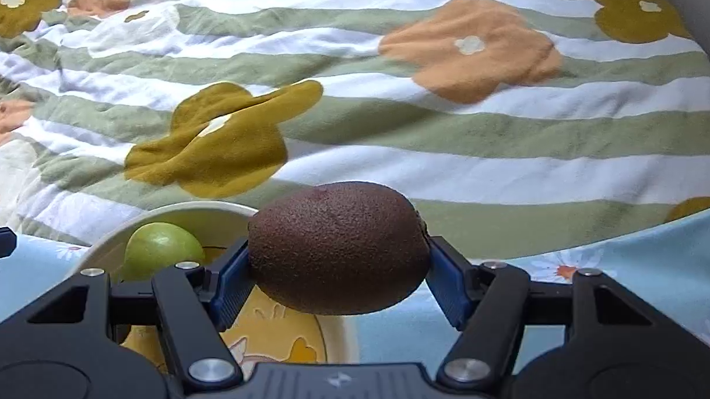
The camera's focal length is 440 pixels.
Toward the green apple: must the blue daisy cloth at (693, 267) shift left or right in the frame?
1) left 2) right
1
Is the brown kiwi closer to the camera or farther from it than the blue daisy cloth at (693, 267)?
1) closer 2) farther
1
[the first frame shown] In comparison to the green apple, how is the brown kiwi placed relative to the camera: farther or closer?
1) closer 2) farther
1
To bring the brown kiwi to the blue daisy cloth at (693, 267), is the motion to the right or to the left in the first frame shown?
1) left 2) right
2
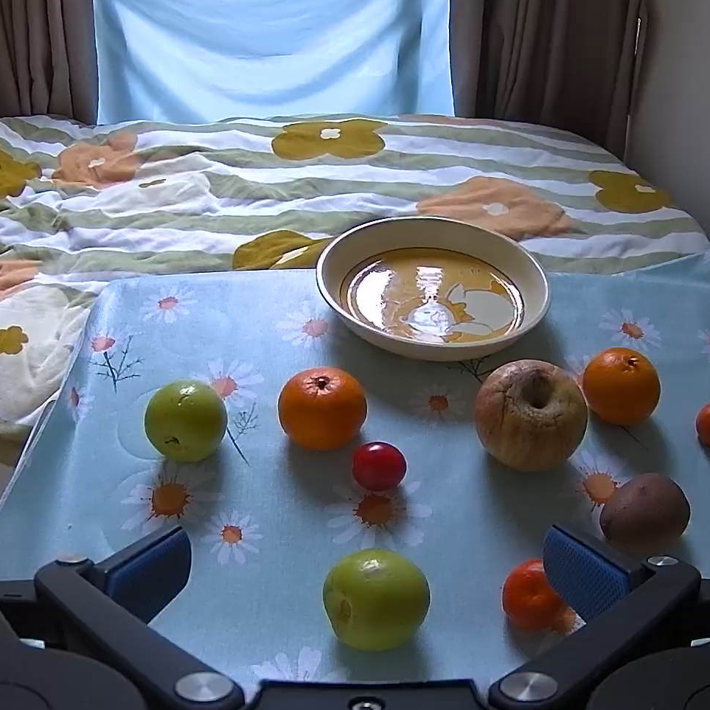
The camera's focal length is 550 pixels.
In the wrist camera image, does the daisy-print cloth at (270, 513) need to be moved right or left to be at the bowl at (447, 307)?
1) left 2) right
2
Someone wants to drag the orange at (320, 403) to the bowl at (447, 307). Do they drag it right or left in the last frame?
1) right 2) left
1
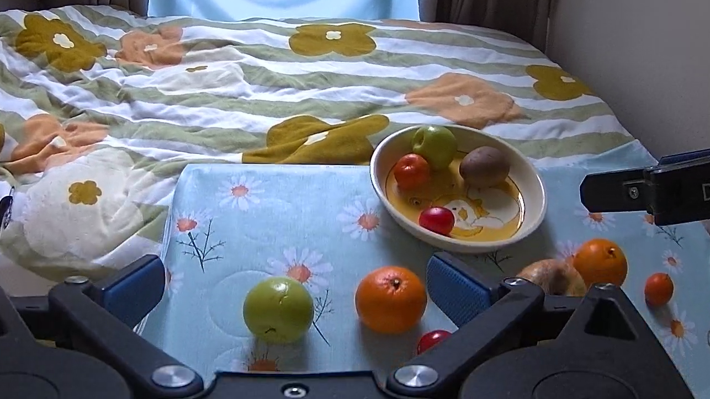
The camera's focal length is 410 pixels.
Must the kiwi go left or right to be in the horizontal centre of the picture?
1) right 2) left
2
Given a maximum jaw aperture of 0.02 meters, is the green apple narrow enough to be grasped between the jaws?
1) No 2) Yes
1
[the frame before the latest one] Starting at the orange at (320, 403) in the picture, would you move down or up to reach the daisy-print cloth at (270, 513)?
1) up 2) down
2
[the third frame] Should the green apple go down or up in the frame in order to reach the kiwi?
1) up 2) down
1
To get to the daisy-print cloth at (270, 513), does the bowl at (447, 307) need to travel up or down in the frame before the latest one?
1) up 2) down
2
